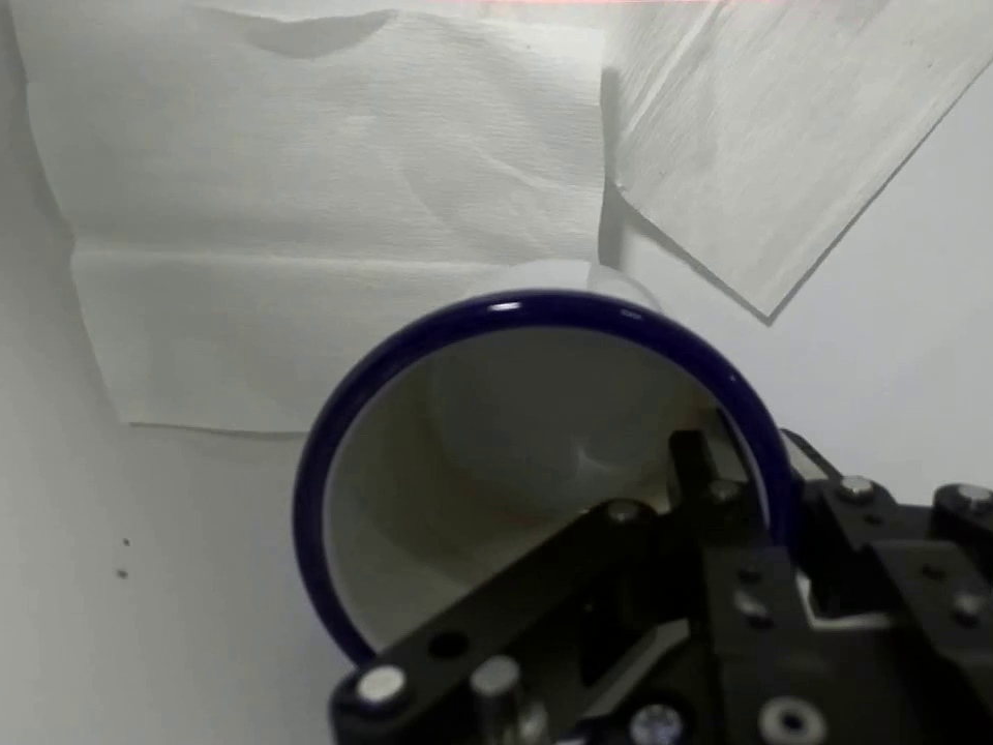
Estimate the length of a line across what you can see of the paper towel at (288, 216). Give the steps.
Physical size ≈ 19.4 cm
Opposite edges: (65, 216), (600, 216)
Apparent size = 600 - 65 = 535 px
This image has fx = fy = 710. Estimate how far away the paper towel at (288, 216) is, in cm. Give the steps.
Distance from the camera = focal length × physical size / apparent size = 710 × 19.4 / 535 = 25.7 cm
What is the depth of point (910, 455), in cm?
29.3
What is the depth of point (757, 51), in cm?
23.3
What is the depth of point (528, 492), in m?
0.212
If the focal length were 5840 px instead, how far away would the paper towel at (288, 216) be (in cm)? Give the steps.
Distance from the camera = focal length × physical size / apparent size = 5840 × 19.4 / 535 = 211.8 cm
